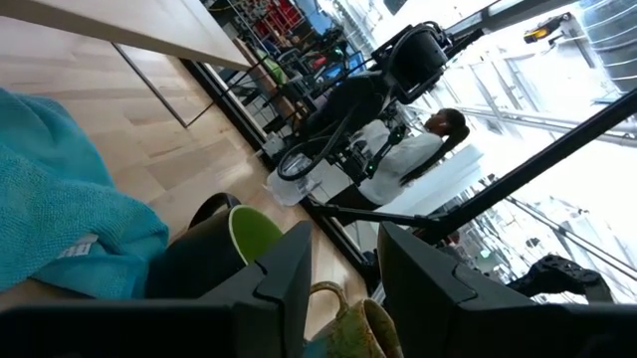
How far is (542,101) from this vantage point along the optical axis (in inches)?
144.26

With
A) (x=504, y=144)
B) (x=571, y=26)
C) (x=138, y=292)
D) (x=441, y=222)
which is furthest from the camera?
(x=504, y=144)

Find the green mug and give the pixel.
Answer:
[239,244]

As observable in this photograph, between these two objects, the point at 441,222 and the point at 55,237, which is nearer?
the point at 55,237

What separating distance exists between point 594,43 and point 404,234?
293.9 cm

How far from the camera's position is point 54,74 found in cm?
33.9

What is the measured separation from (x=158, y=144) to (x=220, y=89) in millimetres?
369

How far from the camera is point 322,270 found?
643 mm

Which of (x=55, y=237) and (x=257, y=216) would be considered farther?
(x=257, y=216)

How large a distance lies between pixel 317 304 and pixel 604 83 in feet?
11.59

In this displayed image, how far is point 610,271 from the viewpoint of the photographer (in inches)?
144.66

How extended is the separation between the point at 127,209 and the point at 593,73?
3.84m

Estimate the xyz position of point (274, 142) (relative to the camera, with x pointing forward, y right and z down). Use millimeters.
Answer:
(794, -114, -96)

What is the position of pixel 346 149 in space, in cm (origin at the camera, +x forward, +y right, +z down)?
(51.0, 4.1, -5.0)

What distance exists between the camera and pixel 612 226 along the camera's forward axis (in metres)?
3.60

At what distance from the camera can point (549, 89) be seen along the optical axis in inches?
136.70

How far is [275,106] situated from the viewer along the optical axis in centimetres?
168.4

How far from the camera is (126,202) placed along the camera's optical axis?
0.26 m
